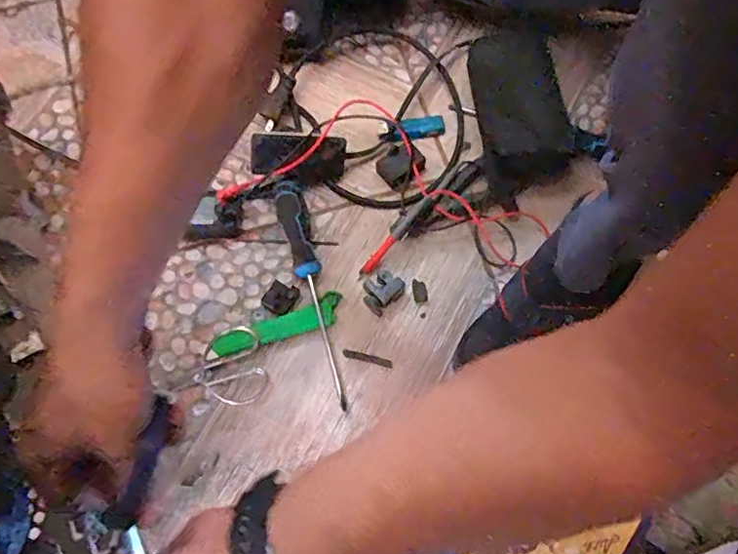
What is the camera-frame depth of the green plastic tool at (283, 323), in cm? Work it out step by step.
Edges: (207, 357), (338, 305)
True size across the view ≈ 14.7 cm
Size in pixels = √((338 − 207)² + (357 − 305)²) = 141 px
Focal length ≈ 540 px
Distance from the camera = focal length × true size / size in pixels = 540 × 14.7 / 141 = 56.3 cm
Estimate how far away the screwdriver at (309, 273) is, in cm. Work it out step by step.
Edges: (280, 184), (347, 409)
True size across the view ≈ 24.8 cm
Size in pixels = √((347 − 280)² + (409 − 184)²) = 235 px
Distance from the camera = focal length × true size / size in pixels = 540 × 24.8 / 235 = 57.0 cm
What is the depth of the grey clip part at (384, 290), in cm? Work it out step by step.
Edges: (369, 309), (401, 278)
True size across the view ≈ 4.8 cm
Size in pixels = √((401 − 369)² + (309 − 278)²) = 45 px
Distance from the camera = focal length × true size / size in pixels = 540 × 4.8 / 45 = 57.6 cm
